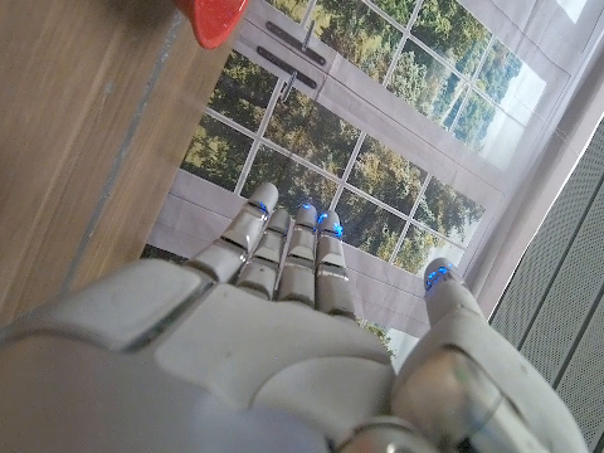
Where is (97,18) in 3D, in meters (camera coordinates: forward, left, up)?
(0.209, 0.129, 0.124)

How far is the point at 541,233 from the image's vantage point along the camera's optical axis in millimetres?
1281

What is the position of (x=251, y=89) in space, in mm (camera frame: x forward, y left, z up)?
(572, 92, 242)

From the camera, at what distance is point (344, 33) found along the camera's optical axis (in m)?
0.58

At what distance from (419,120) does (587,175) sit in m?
1.24

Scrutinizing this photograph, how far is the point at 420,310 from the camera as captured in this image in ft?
2.37

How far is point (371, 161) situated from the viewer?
631 mm

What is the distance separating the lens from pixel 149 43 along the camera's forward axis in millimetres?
281

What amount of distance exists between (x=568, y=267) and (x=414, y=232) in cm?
103.9

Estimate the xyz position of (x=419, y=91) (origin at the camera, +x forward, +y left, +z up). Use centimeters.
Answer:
(61.6, -27.0, 28.4)

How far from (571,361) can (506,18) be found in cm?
119.9

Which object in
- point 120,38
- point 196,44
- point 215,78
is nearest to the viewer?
point 120,38

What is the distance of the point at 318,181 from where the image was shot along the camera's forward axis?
622 millimetres

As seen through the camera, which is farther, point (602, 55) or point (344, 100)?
point (602, 55)

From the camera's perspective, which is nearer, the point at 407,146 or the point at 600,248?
the point at 407,146

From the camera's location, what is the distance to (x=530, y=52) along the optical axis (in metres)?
0.63

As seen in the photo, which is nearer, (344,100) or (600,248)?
(344,100)

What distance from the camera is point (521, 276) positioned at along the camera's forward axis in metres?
1.29

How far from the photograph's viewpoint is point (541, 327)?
3.679 feet

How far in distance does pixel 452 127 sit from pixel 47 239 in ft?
2.37

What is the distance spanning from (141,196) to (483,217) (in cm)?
75.9

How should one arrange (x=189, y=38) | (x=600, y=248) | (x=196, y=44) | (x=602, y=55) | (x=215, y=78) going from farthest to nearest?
(x=600, y=248) → (x=602, y=55) → (x=215, y=78) → (x=196, y=44) → (x=189, y=38)

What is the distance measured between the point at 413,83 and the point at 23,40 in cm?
62.7
